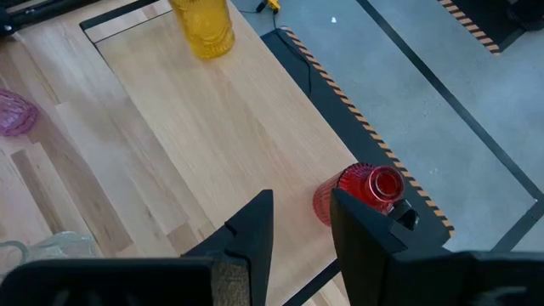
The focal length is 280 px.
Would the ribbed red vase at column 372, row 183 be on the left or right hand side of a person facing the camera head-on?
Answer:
left
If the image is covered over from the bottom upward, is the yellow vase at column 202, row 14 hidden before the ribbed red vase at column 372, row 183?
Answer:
no
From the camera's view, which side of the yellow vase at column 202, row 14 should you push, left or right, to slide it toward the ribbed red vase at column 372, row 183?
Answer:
left
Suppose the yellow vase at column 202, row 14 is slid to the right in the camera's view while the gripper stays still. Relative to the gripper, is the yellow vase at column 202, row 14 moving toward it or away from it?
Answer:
toward it
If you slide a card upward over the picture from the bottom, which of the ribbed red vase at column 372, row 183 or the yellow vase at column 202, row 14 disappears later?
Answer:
the yellow vase
